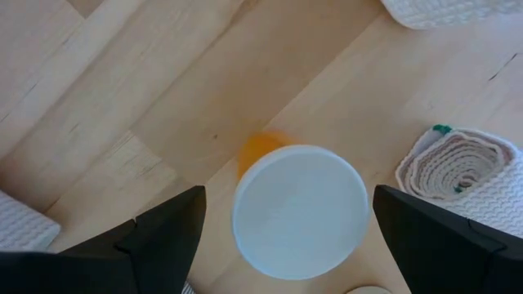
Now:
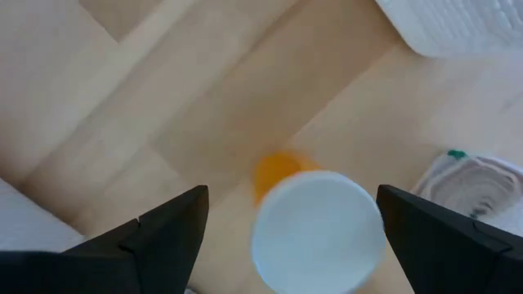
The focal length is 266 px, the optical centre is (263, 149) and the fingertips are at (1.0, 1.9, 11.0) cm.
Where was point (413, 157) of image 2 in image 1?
[398, 133]
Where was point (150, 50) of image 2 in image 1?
[122, 26]
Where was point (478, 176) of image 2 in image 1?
[463, 150]
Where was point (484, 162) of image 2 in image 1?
[469, 135]
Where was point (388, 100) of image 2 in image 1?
[372, 75]
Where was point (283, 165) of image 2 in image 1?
[266, 145]
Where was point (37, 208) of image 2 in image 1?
[9, 198]
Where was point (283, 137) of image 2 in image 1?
[266, 117]
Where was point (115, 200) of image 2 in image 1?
[96, 186]
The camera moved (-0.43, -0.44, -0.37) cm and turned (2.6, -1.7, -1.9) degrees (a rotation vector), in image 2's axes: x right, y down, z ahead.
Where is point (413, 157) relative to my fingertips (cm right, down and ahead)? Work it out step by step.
Match in image 1: (398, 133)
Lens distortion: small
Corrected for the turn = (398, 133) rotated by (-2.6, 1.7, 1.9) degrees = (408, 150)
Disparity in y = 150 − 157 = -7 px, too small to triangulate
Depth ≈ 14.7 cm
Right of the camera = (x − centre x) × depth ÷ focal length = (413 − 263) × 14.7 ÷ 266 = 8.3 cm
Down from the camera = (y − centre y) × depth ÷ focal length = (157 − 149) × 14.7 ÷ 266 = 0.4 cm
Offset = (right, down, depth) − fingertips = (8.3, 0.4, 14.7) − (1.0, 1.9, 11.0) = (7.3, -1.5, 3.7) cm
Between the fingers? no
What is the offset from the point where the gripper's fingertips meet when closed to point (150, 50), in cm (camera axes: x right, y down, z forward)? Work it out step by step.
Match in image 1: (122, 26)
Lens distortion: small
Corrected for the turn = (122, 26) rotated by (-2.6, 1.7, 1.9) degrees = (138, 38)
Disparity in x = 138 − 150 = -12 px
Pixels from centre = 138 − 263 = -125 px
Depth = (focal length × move right − pixels from centre × move ahead) ÷ disparity = (266 × (-0.43) − (-125) × (-0.37)) ÷ (-12) = (-114.38 − 46.25) ÷ (-12) = -160.63 ÷ (-12) = 13.4 cm
Right of the camera = (x − centre x) × depth ÷ focal length = (150 − 263) × 13.4 ÷ 266 = -5.7 cm
Down from the camera = (y − centre y) × depth ÷ focal length = (50 − 149) × 13.4 ÷ 266 = -5.0 cm
Offset = (right, down, depth) − fingertips = (-5.7, -5.0, 13.4) − (1.0, 1.9, 11.0) = (-6.7, -6.9, 2.4) cm
Between the fingers? no
